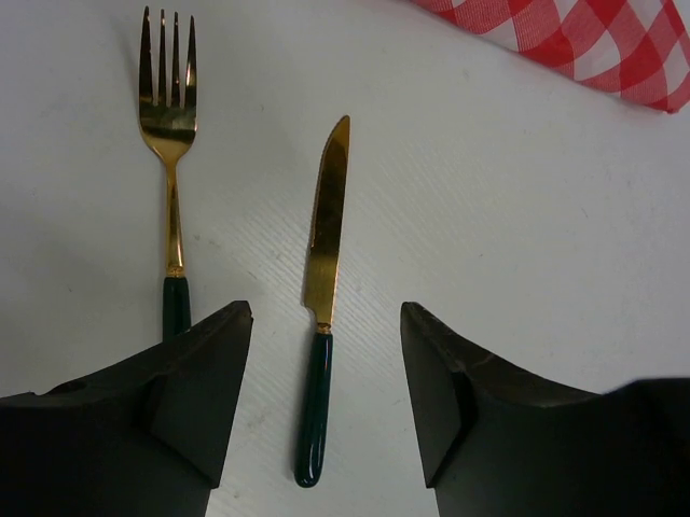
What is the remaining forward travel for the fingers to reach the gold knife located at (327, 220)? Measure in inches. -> Approx. 3.0 in.
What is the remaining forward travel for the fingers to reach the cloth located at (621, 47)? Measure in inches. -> Approx. 8.6 in.
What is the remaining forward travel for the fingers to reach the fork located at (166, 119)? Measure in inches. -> Approx. 3.3 in.
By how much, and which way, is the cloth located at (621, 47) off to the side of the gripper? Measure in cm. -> Approximately 19.8 cm to the right.
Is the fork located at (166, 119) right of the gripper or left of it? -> Left, I think.
